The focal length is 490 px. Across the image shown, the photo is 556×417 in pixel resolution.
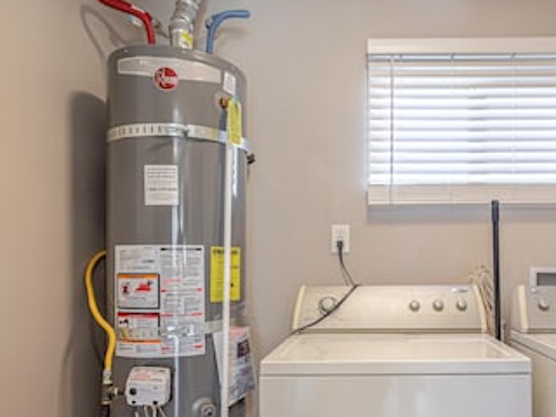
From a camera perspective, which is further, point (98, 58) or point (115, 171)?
point (98, 58)

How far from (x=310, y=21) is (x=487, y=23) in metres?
0.75

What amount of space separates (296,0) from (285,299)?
127cm

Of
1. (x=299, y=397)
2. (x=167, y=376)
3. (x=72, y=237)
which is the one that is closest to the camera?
(x=299, y=397)

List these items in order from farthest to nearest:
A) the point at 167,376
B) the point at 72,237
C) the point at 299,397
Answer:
the point at 72,237 → the point at 167,376 → the point at 299,397

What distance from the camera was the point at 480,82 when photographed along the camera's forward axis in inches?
79.5

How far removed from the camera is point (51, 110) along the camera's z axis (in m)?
1.83

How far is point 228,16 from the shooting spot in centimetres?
208

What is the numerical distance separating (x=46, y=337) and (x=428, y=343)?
1.24 m

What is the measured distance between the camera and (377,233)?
2049 millimetres

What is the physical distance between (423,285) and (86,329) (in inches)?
50.6

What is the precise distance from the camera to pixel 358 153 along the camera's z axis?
210 cm

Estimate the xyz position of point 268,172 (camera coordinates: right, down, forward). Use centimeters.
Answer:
(-2, -14, 216)

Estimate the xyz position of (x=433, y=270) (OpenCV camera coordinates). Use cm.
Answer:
(67, 26, 198)

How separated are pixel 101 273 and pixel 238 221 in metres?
0.58

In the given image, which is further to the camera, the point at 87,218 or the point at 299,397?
the point at 87,218

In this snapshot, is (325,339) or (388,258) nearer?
(325,339)

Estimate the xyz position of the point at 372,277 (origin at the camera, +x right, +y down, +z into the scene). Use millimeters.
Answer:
(411, 295, 2030)

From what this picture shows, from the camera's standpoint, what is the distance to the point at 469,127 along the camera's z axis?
201cm

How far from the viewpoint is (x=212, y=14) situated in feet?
7.46

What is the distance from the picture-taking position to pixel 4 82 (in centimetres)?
164

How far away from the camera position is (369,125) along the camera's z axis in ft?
6.87

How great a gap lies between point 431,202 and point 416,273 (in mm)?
310
